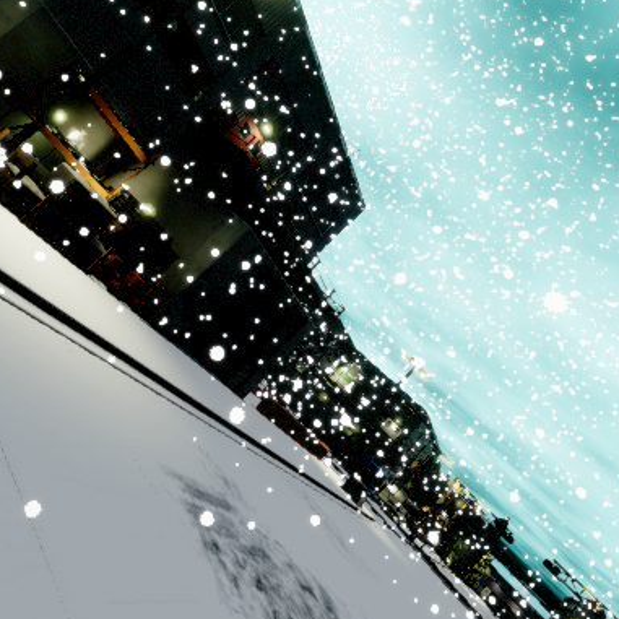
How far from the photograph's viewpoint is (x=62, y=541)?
481 centimetres

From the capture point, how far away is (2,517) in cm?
430

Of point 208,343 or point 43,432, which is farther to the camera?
point 208,343

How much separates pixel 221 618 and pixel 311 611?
12.7 ft

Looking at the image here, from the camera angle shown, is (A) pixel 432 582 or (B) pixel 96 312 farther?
(A) pixel 432 582

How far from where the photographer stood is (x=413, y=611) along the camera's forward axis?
70.5 ft

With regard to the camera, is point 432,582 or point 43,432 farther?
point 432,582

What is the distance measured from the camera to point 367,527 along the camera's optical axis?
1314 inches

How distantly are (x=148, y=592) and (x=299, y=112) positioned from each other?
1038 inches

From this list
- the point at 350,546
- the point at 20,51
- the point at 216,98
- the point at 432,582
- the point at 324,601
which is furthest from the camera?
the point at 432,582

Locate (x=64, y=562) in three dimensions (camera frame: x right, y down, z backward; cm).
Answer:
(-208, 208, -461)

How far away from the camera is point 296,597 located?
983 cm

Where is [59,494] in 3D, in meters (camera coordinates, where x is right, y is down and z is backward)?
(-2.49, 1.79, -5.32)

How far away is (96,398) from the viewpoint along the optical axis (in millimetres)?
8425

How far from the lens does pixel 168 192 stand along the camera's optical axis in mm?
20673

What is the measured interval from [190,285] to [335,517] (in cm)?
1196

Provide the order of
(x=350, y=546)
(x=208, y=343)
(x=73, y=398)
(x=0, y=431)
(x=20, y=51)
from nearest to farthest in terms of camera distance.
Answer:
(x=0, y=431)
(x=73, y=398)
(x=20, y=51)
(x=350, y=546)
(x=208, y=343)

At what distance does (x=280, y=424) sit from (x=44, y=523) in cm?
2611

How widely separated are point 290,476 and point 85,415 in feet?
48.1

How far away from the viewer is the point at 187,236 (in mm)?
19338

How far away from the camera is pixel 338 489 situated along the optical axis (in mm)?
32626

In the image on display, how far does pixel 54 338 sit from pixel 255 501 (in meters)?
6.33

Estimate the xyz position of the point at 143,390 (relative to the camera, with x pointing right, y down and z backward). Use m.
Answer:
(-3.66, 1.71, -11.54)
